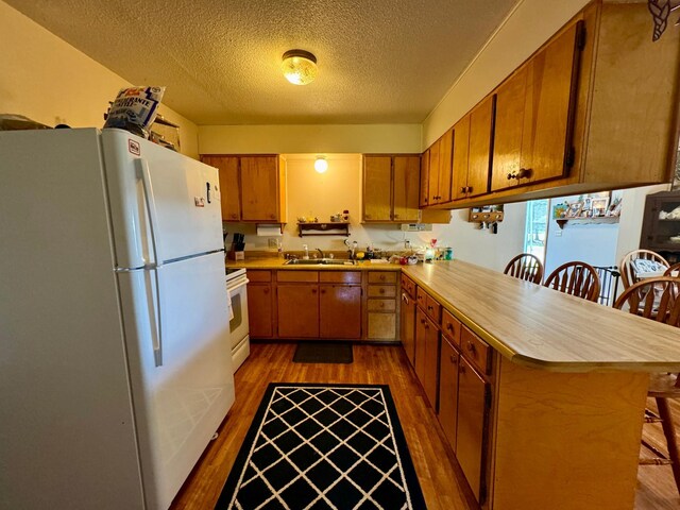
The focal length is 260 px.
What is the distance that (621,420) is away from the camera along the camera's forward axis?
1023 millimetres

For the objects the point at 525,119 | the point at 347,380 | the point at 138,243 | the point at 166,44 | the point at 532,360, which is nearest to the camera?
the point at 532,360

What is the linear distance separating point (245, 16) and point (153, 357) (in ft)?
6.20

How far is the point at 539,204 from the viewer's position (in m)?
5.12

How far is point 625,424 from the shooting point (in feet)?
3.36

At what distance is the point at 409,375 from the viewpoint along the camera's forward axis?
2.41 metres

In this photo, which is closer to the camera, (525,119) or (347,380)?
(525,119)

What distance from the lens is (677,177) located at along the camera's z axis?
11.1ft

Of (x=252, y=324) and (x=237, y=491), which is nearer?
(x=237, y=491)

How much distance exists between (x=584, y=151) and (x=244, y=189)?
3.00 meters

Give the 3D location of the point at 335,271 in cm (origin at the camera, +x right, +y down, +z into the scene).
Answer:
(-5, 18, 292)

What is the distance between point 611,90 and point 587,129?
0.16 metres

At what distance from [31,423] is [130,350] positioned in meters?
0.56

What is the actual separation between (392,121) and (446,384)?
2.84 metres

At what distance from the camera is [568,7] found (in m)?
1.13

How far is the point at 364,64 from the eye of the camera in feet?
6.53

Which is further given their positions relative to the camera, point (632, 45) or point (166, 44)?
point (166, 44)

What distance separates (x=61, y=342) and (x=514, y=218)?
454cm

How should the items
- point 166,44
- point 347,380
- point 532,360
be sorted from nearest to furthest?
point 532,360
point 166,44
point 347,380

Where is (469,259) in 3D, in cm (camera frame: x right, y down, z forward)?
(169, 6, 344)

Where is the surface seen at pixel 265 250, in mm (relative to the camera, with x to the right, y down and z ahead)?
(-1004, -64, 3525)

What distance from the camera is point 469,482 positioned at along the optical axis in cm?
129

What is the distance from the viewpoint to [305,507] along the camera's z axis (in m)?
1.29
